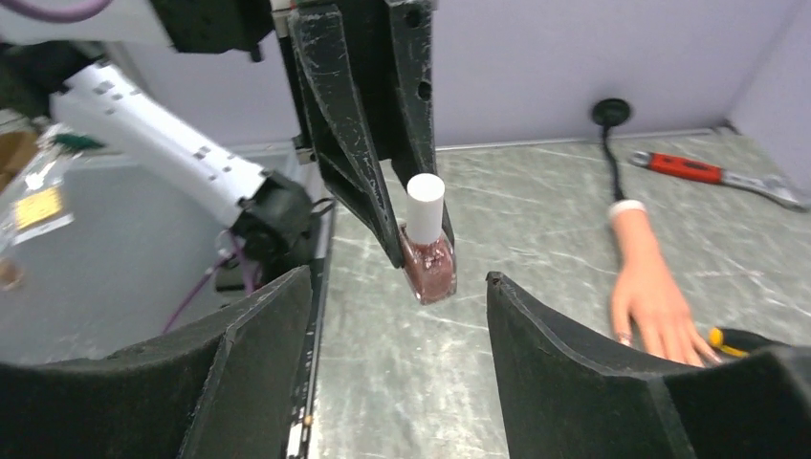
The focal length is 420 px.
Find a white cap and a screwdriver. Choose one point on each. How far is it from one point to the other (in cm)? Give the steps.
White cap: pixel (427, 185), depth ~ 17.3 cm
Screwdriver: pixel (734, 341), depth ~ 44.2 cm
Offset in the image plane ~ 36.8 cm
Depth offset = 44.2 - 17.3 = 26.9 cm
Total distance = sqrt(offset in the image plane**2 + depth offset**2) = sqrt(36.8**2 + 26.9**2) = 45.6 cm
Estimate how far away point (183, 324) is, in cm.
51.9
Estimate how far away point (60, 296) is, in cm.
56.0
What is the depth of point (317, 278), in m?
0.551
